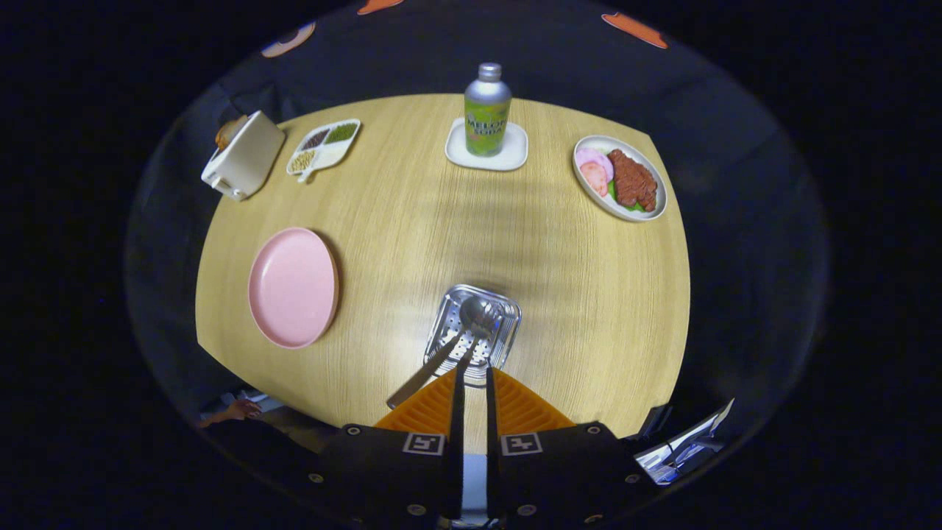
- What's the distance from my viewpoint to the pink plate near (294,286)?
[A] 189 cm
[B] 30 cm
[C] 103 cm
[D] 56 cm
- B
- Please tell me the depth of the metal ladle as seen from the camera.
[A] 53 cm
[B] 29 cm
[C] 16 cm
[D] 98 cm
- B
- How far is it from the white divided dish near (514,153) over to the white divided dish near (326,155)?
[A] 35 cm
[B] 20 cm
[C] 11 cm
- A
